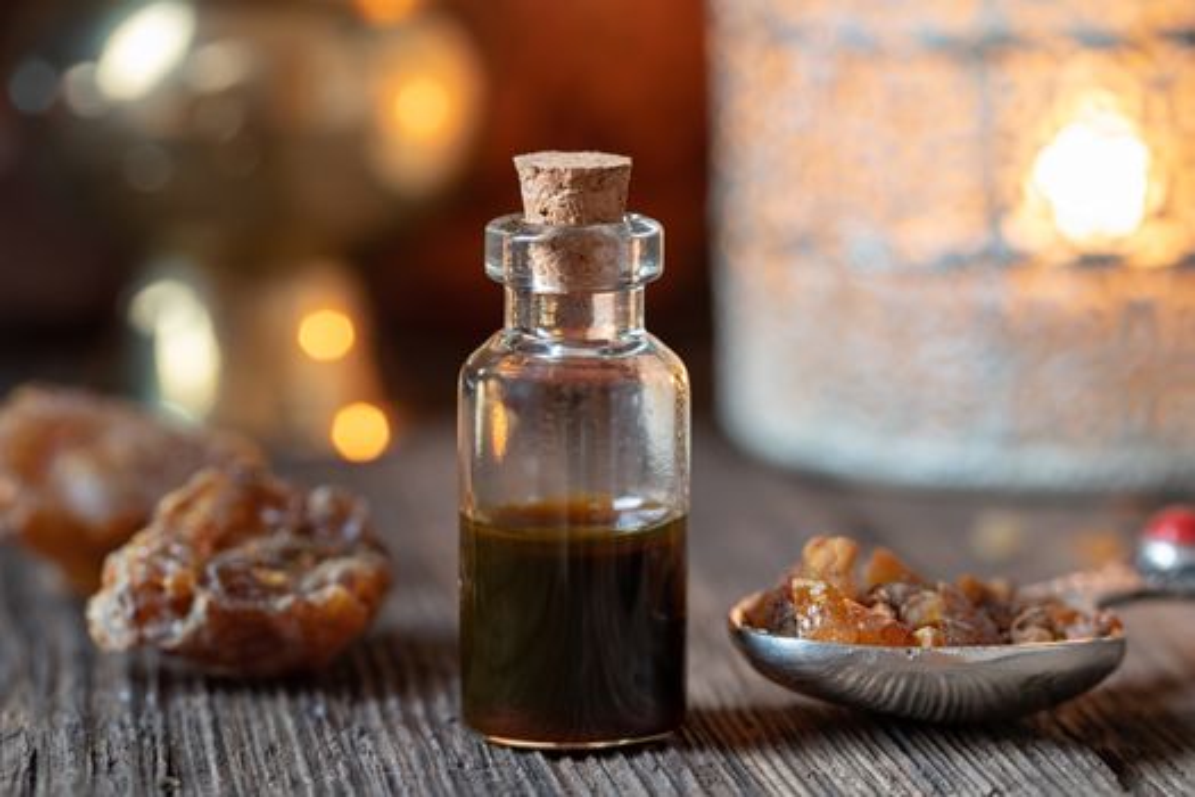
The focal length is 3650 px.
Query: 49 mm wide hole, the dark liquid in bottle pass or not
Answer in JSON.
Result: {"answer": true}
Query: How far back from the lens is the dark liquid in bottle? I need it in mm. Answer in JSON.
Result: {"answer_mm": 348}
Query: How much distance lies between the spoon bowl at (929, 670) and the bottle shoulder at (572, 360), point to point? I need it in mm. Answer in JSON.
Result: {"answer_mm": 45}
